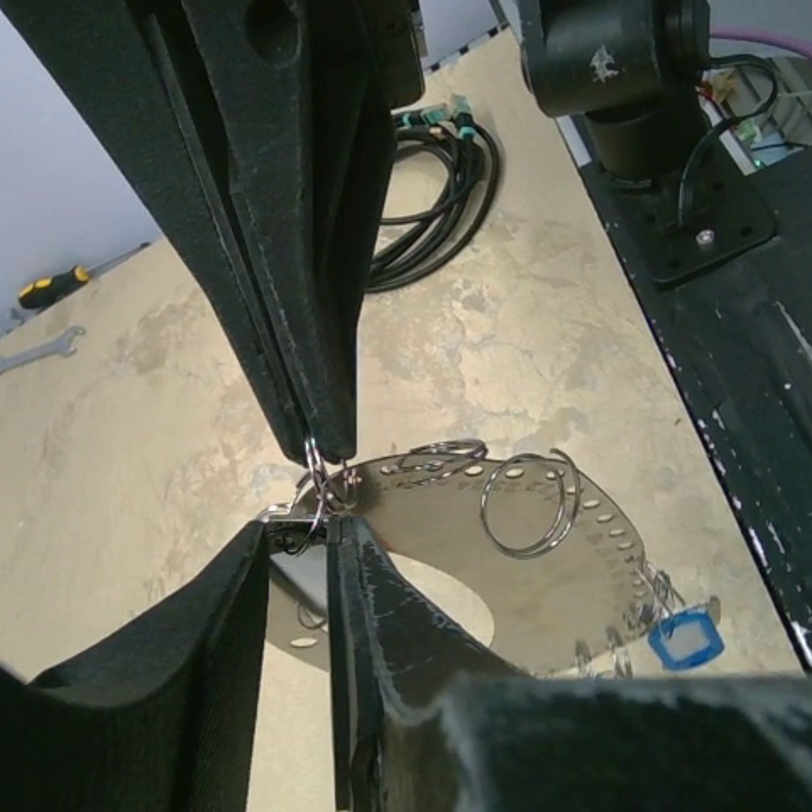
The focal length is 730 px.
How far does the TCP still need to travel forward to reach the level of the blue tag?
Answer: 2.5 inches
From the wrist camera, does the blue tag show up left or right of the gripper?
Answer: right
